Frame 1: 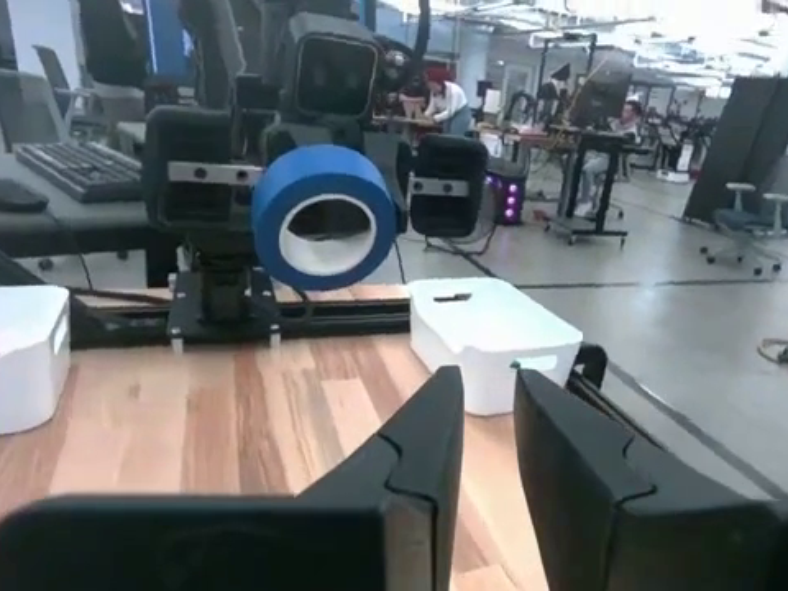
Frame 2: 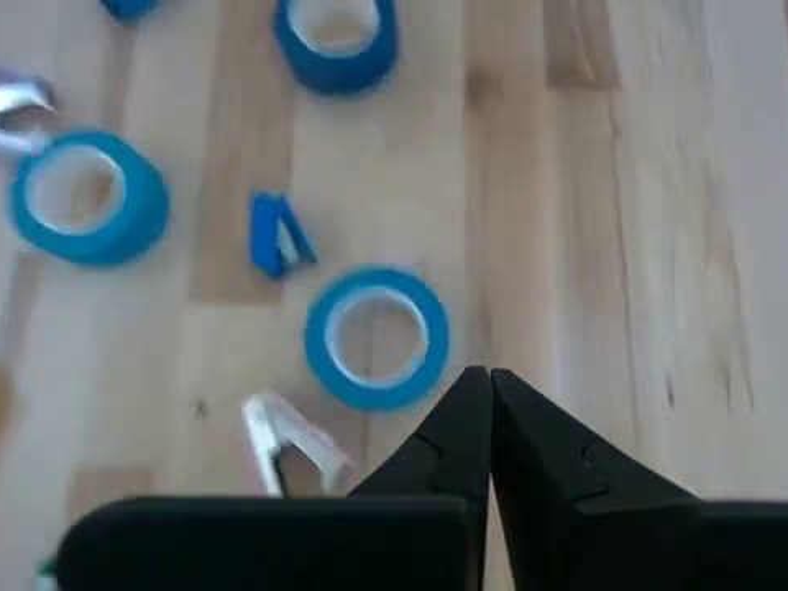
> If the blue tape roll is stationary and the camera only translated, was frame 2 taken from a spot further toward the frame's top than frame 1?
yes
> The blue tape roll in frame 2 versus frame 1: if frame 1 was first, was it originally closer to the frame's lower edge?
no
